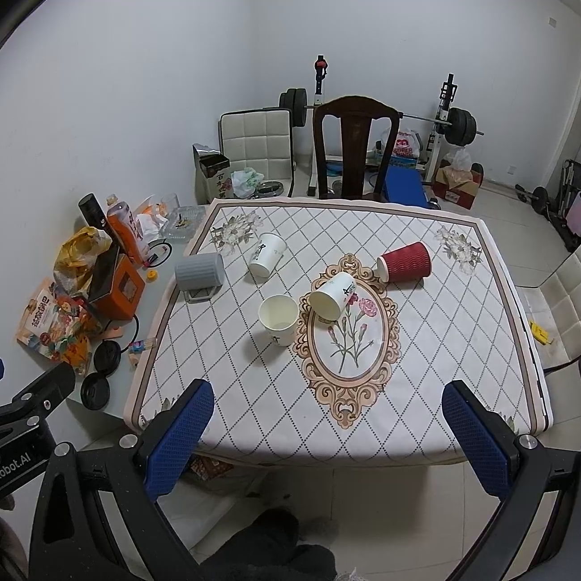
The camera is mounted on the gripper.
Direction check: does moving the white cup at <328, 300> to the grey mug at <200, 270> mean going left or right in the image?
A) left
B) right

A

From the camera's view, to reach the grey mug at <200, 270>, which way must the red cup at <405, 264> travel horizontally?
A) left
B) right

A

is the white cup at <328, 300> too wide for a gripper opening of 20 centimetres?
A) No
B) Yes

A

